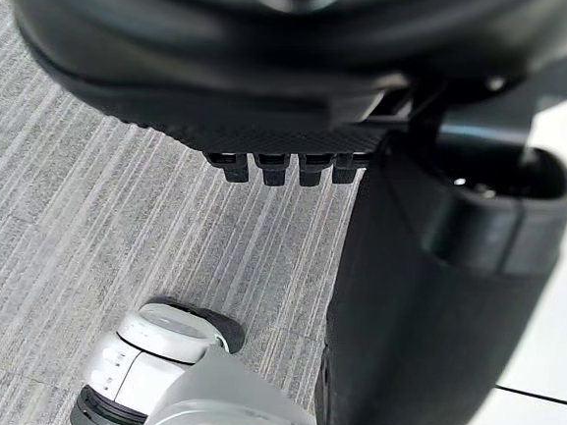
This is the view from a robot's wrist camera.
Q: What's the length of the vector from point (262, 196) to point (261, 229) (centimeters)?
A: 7.4 centimetres
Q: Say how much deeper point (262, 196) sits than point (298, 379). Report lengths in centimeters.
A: 9.0 centimetres
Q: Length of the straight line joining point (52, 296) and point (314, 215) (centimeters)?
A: 51.8 centimetres
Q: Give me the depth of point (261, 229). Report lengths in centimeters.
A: 62.6 centimetres
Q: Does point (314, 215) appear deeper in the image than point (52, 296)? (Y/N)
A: Y
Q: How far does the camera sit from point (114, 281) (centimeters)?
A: 53.5 centimetres
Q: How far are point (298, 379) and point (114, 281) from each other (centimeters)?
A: 39.7 centimetres
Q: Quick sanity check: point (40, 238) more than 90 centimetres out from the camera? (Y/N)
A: N
